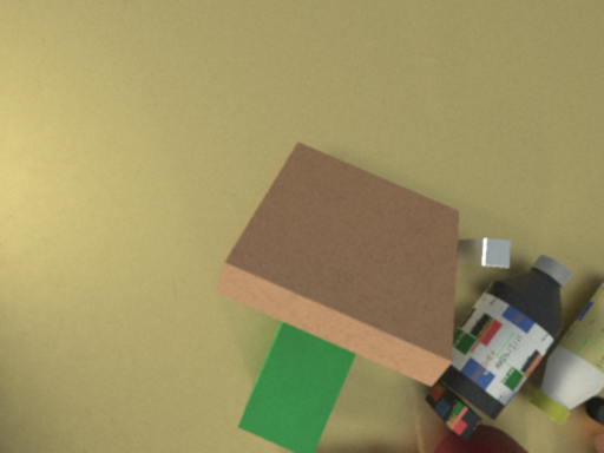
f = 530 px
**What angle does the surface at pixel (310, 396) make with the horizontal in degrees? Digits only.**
0

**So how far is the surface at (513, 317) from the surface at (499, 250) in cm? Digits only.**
5.5

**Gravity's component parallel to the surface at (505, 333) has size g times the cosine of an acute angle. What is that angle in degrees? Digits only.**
69

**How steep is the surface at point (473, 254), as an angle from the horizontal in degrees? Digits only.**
90

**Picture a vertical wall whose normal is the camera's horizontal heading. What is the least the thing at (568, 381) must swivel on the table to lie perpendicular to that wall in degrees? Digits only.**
39

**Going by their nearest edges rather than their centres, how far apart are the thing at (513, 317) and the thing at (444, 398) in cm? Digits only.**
0.4

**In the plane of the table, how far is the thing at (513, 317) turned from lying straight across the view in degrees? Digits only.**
53

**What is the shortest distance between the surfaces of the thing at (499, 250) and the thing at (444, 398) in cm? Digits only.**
10.8

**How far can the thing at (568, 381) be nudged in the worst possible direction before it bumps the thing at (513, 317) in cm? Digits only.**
1.6

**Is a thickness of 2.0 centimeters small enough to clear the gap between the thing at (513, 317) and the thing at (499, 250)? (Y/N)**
N

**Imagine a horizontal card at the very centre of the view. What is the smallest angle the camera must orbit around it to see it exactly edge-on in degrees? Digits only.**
88

